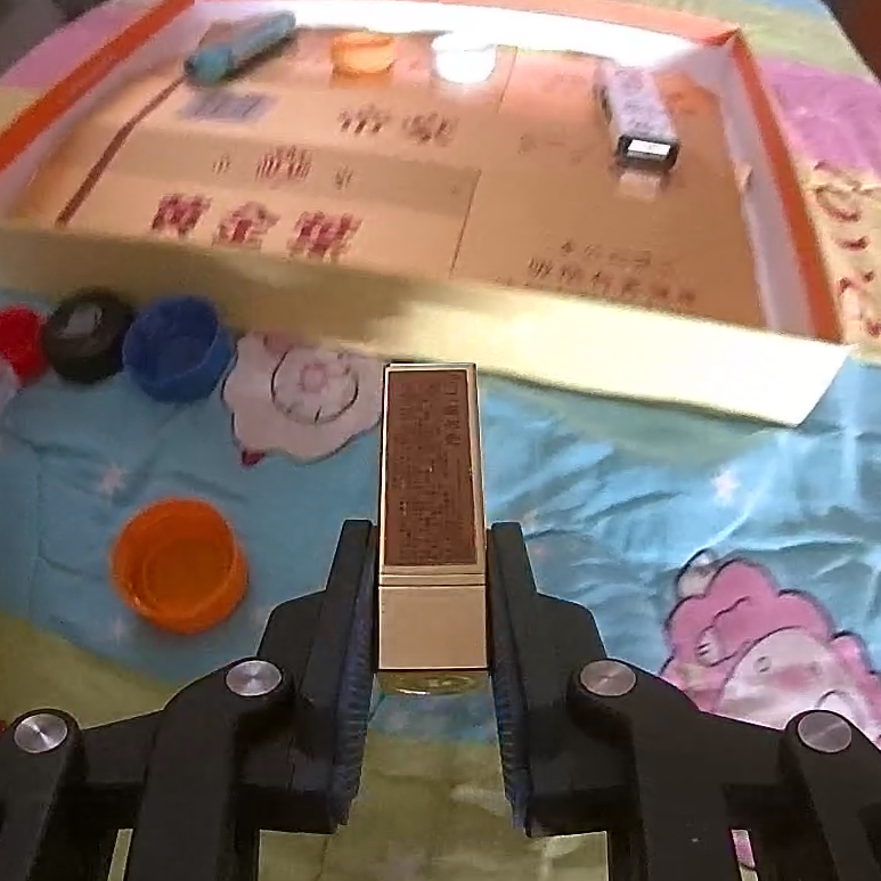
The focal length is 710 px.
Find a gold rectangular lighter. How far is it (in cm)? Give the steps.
Position in the image: (434, 523)
Edge pixels: (378, 519), (484, 519)
Span in pixels = 484 - 378 = 106 px
Actual span ≈ 1.7 cm
Distance from the camera = focal length × actual span / span in pixels = 710 × 1.7 / 106 = 11.4 cm
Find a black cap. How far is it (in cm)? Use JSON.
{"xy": [86, 333], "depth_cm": 19.0}
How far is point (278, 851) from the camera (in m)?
0.112
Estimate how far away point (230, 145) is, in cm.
25.9
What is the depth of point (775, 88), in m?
0.334
